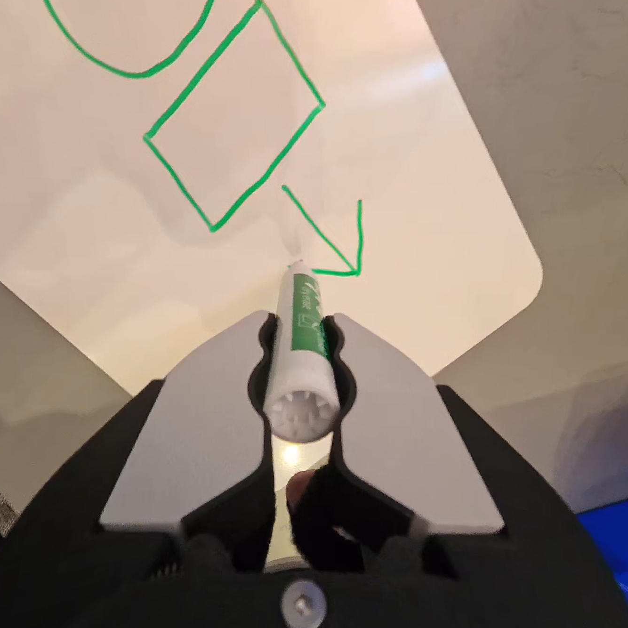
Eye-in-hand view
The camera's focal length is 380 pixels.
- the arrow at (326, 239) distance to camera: 20.2 centimetres.
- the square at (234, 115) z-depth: 18.0 centimetres.
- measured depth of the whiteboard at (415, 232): 21.1 centimetres.
